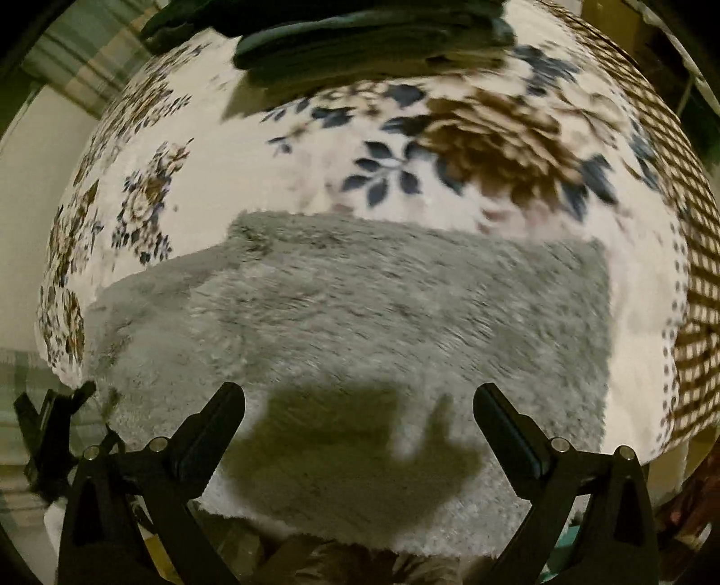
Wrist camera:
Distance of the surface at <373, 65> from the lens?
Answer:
16.4 cm.
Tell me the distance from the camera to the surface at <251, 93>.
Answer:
20.3 cm.
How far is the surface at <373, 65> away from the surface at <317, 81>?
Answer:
5.0 cm.
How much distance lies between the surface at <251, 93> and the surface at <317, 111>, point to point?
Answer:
9.8 cm.
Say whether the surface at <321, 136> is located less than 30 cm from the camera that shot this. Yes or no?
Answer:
Yes.
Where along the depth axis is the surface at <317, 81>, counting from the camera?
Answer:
18.1 cm.
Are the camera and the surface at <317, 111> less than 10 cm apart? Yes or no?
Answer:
No.
